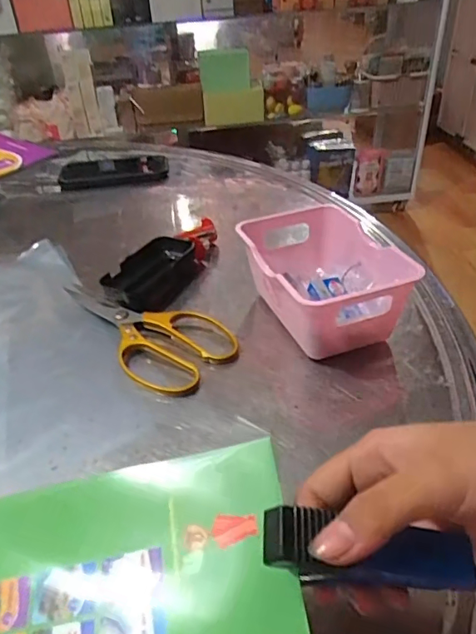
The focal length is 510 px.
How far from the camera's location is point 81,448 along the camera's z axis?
0.360m

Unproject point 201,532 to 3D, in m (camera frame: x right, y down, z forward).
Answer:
(-0.016, 0.096, 0.226)

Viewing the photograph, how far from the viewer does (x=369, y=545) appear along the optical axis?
0.603 ft

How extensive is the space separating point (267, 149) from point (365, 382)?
1.924 m

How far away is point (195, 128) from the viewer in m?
1.934

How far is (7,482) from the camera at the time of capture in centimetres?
33.9

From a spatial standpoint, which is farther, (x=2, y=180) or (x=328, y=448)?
(x=2, y=180)

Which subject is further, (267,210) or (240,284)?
(267,210)

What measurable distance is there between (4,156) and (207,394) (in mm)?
677

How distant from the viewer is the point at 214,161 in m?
0.794

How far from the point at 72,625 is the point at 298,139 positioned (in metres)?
2.133

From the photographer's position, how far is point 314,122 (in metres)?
2.091

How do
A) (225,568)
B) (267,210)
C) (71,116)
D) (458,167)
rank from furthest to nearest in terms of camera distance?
(458,167) → (71,116) → (267,210) → (225,568)

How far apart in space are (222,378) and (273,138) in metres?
1.873

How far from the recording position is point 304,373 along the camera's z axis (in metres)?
0.402

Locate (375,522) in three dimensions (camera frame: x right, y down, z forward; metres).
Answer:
(0.050, 0.075, 0.186)

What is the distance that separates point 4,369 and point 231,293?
0.704 ft

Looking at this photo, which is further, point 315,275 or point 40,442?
point 315,275

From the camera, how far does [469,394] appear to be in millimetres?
374

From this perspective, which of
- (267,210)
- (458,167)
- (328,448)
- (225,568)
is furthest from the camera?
(458,167)

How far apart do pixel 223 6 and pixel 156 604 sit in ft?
5.814

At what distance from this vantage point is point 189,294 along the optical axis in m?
0.519

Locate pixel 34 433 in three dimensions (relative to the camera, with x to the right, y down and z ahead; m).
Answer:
(-0.148, 0.085, 0.372)
